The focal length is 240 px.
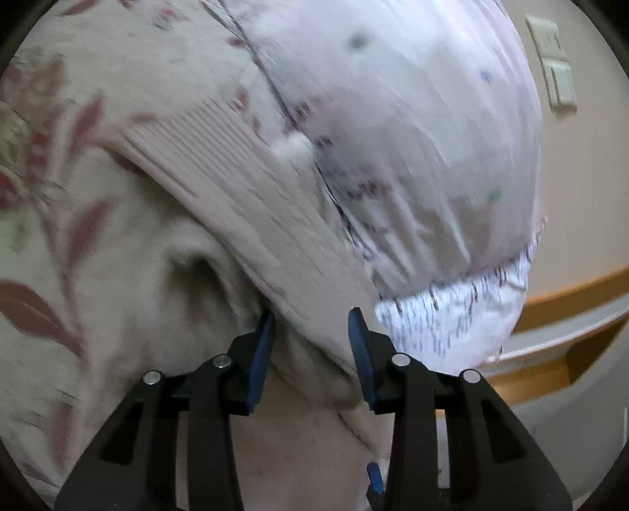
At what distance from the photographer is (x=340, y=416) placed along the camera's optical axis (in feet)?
0.678

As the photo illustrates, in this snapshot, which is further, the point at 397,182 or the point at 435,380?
the point at 397,182

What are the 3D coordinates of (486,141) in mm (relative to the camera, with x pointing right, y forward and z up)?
(174, 176, 116)

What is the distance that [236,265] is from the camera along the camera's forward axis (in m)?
0.109

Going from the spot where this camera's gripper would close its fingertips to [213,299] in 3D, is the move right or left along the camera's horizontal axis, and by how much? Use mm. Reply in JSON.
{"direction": "left", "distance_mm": 48}

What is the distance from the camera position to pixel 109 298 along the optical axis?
0.222 ft

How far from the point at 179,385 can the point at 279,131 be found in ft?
0.662

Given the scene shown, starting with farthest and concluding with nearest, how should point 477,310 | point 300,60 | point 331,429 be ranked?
1. point 477,310
2. point 331,429
3. point 300,60

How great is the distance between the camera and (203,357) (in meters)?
0.095

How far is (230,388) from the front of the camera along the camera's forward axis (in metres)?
0.068

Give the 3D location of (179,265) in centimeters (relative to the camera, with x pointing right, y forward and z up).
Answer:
(-5.9, 9.6, -0.4)

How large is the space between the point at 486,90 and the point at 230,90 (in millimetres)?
231

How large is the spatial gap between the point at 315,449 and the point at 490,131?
13.31 inches

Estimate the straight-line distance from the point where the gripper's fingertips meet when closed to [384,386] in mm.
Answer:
65

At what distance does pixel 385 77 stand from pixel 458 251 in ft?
0.816

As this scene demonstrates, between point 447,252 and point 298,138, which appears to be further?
point 447,252

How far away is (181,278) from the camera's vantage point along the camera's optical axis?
0.096 metres

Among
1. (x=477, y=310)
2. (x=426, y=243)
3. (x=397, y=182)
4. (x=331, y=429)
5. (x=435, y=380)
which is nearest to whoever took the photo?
(x=435, y=380)

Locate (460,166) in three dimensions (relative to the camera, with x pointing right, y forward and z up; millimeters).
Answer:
(146, 196, 90)

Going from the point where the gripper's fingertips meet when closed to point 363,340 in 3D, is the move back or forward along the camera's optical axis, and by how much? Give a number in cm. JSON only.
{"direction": "back", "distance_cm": 3.7}

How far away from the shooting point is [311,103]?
0.613 feet

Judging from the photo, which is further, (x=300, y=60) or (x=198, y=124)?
(x=300, y=60)

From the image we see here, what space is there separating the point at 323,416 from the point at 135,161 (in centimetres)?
22.5

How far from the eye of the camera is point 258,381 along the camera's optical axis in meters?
0.078

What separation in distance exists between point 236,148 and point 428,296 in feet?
1.251

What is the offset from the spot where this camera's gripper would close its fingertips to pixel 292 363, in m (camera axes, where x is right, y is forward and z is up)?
(-0.013, 0.013, -0.033)

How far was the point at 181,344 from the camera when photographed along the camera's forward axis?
0.089 meters
